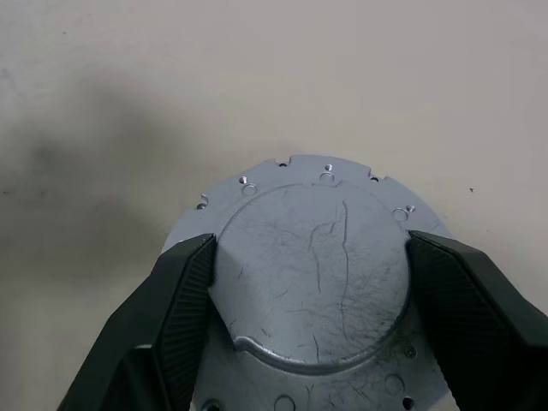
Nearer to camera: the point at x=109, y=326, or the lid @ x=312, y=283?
the point at x=109, y=326
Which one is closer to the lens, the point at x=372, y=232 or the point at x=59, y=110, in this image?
the point at x=372, y=232
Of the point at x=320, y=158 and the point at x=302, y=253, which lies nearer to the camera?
the point at x=302, y=253
